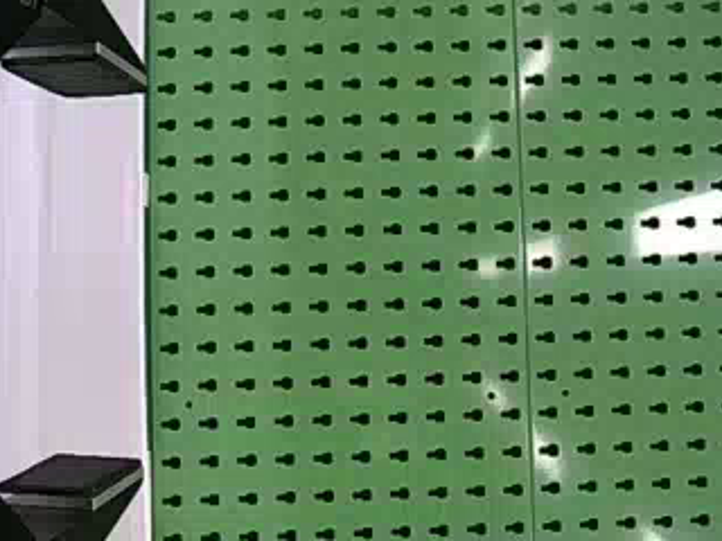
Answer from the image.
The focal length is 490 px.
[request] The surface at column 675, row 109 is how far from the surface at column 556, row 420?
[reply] 0.43 m.
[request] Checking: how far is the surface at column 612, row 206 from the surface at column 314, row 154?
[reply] 0.39 m.
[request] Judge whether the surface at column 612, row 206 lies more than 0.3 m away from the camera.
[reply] Yes.
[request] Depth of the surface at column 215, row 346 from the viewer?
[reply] 0.62 m.
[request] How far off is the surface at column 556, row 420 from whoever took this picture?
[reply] 0.59 m.
